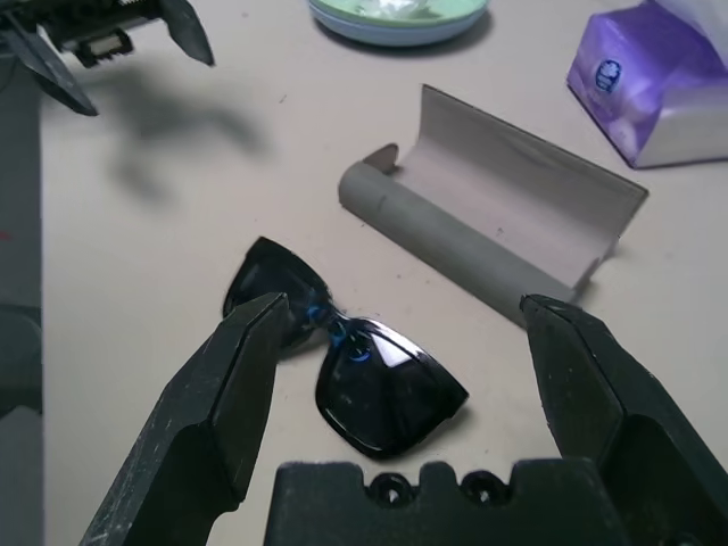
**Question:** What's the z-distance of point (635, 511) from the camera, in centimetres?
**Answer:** 7.6

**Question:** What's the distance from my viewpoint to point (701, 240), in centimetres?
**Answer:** 27.9

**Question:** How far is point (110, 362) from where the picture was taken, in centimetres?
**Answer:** 22.2

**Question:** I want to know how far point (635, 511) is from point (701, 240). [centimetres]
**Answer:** 27.0

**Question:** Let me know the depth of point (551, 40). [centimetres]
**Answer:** 43.7

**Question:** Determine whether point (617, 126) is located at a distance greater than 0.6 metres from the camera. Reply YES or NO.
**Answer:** NO

